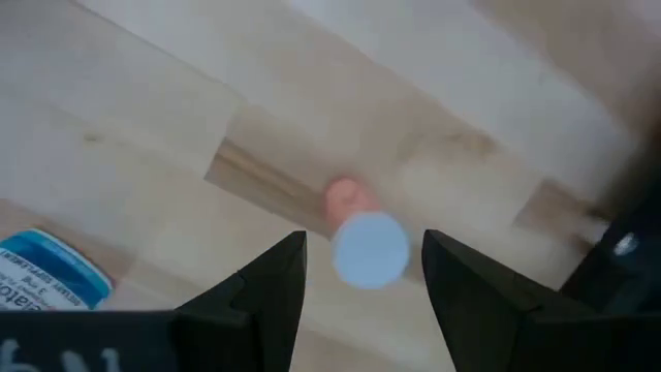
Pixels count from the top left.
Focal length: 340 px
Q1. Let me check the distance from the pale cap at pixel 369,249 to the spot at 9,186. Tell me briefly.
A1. Approximately 16.6 cm.

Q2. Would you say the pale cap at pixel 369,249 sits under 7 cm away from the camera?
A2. nope

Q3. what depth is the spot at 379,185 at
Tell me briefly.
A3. The camera is 17.7 cm from the spot at 379,185.

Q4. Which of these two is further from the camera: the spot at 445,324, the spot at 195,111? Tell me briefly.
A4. My answer is the spot at 195,111.

